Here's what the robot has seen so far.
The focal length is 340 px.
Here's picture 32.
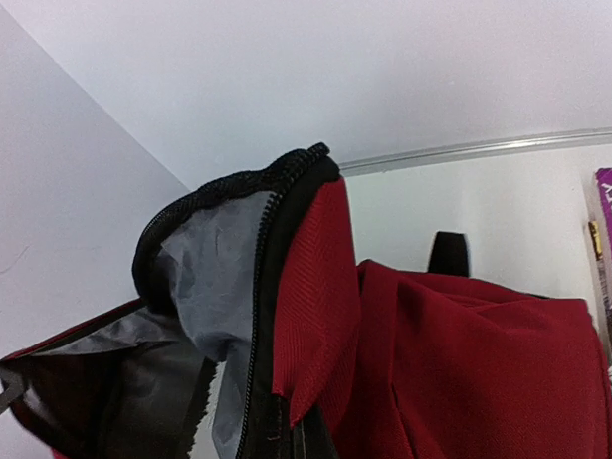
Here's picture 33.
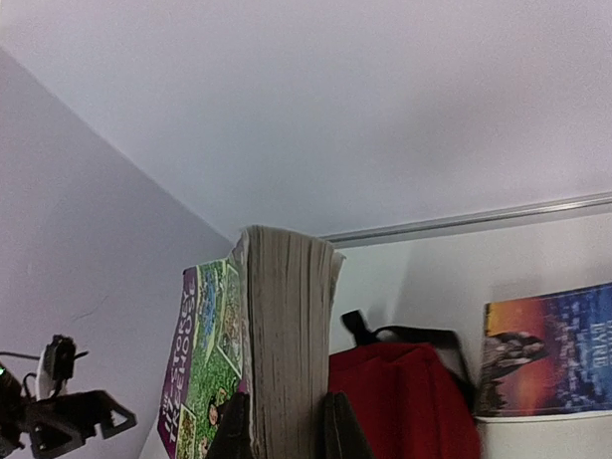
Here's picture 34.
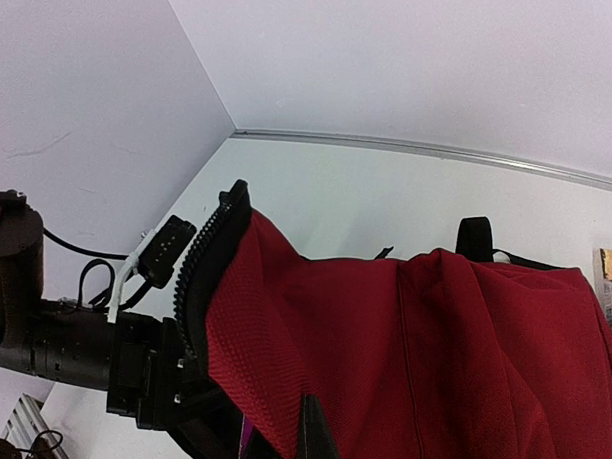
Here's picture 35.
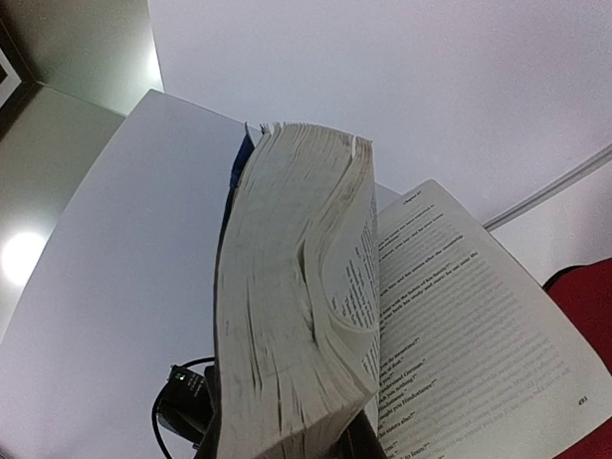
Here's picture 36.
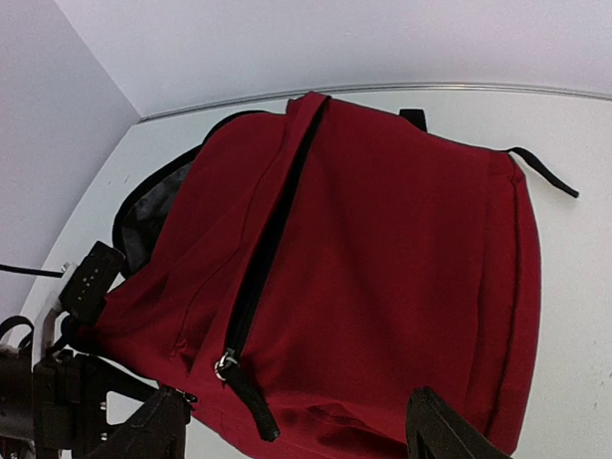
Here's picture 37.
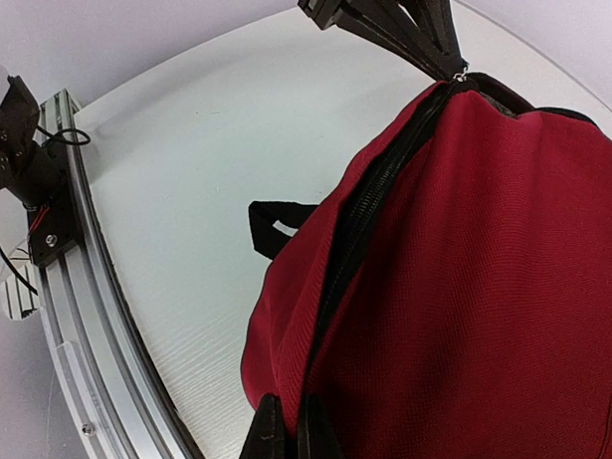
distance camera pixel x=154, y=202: I'd estimate 34.0 cm.
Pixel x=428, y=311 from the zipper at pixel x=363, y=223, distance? That's roughly 5.8 cm.
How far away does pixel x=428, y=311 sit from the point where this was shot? Roughly 14.5 cm from the viewpoint.
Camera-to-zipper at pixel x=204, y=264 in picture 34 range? About 8.6 cm from the camera.
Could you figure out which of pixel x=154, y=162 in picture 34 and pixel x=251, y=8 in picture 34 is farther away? I think pixel x=154, y=162 in picture 34.
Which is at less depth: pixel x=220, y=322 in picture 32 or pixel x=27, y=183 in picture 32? Pixel x=220, y=322 in picture 32, by the look of it.
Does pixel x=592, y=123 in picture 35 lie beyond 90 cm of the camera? no
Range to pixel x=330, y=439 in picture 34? I'd estimate 7.1 cm.
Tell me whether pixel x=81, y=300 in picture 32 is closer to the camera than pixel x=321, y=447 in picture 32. no
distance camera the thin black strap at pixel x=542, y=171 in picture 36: 33.9 cm or so.
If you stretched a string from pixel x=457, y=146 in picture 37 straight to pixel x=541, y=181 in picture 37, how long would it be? 6.6 cm or so.
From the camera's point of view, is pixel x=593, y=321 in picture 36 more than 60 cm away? no
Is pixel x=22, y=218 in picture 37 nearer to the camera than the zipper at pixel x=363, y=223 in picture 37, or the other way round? The zipper at pixel x=363, y=223 in picture 37, by the look of it.
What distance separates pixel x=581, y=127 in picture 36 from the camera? Its depth is about 35.9 cm.
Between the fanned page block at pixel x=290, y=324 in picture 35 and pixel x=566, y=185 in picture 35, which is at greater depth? Pixel x=566, y=185 in picture 35 is further away.
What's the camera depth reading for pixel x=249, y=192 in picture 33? 73.4 cm or so.
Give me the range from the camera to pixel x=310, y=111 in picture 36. 24.4 cm.
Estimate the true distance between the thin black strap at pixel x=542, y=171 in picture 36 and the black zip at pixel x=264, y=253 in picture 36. Best guess: 34.9 cm.
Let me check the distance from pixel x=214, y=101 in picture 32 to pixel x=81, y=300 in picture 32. Around 44.5 cm.
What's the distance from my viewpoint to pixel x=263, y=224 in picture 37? Roughly 30.7 cm.
